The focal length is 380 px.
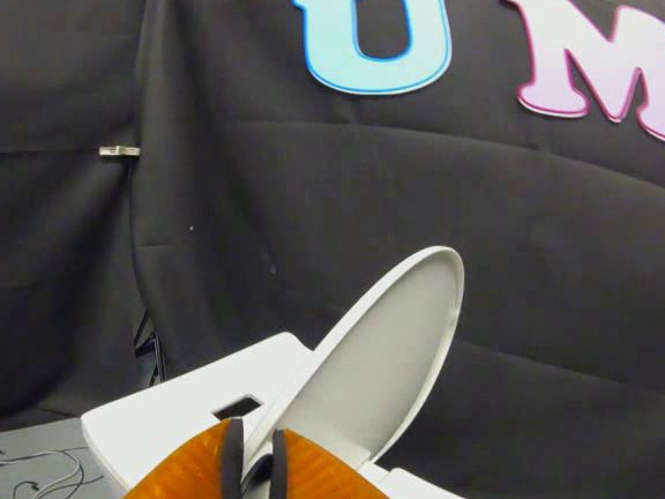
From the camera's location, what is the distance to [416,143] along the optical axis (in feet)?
2.184

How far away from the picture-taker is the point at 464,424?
2.256 ft

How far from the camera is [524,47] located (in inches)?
20.29

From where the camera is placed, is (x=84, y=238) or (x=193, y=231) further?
(x=193, y=231)

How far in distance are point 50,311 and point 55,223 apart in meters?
0.286

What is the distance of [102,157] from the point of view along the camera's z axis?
0.856 metres

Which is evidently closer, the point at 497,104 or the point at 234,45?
the point at 497,104

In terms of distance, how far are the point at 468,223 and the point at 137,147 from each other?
90.3cm

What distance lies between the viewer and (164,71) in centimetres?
95.3

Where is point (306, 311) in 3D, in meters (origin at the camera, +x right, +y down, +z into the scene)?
(-0.058, 0.162, 0.859)

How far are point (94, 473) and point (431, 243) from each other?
1135mm

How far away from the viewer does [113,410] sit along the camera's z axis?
1.142 feet

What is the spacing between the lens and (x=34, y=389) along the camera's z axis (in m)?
0.820

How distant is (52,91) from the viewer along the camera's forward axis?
26.18 inches

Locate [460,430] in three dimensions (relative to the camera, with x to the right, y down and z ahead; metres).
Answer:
(0.293, 0.427, 0.693)

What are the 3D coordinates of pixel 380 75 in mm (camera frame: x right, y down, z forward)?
(109, -389, 670)

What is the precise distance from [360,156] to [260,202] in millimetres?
285

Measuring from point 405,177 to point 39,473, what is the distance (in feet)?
4.339

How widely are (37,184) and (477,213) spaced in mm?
968

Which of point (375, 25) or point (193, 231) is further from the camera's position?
point (193, 231)

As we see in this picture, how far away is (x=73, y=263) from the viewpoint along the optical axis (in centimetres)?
84.3
